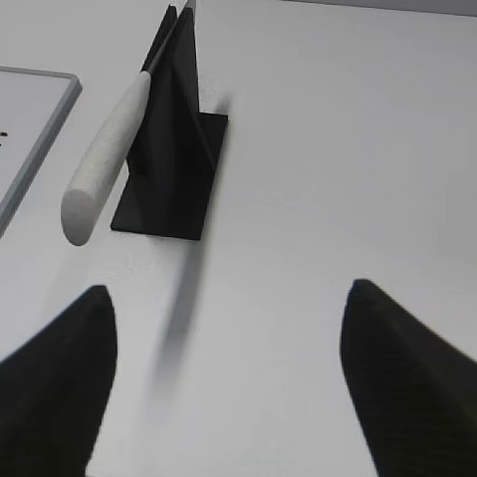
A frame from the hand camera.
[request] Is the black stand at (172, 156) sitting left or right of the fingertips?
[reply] Going by the photo, left.
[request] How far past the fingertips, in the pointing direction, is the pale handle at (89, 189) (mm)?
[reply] Around 147 millimeters to go.
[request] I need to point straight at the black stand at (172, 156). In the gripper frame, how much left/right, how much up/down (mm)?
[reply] You'd move 44 millimeters to the left and 47 millimeters down.
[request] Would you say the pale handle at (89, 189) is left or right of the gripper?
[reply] It's left for the pale handle at (89, 189).
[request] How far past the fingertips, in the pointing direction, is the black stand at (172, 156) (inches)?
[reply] Something like 11.7 inches.
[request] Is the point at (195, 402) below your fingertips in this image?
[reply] Yes.
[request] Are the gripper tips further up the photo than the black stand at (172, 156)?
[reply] No.
